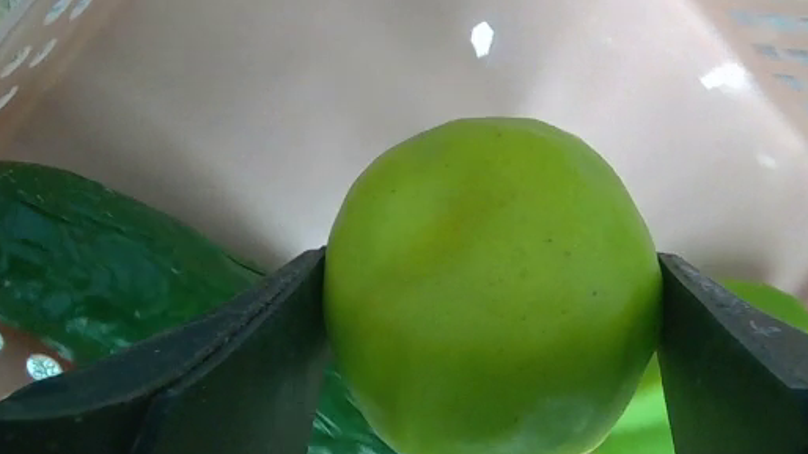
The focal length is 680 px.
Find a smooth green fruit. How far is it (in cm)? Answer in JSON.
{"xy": [491, 302], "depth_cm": 11.3}
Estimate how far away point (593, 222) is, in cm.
12.1
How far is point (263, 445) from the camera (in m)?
0.103
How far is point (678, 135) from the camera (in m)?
0.239
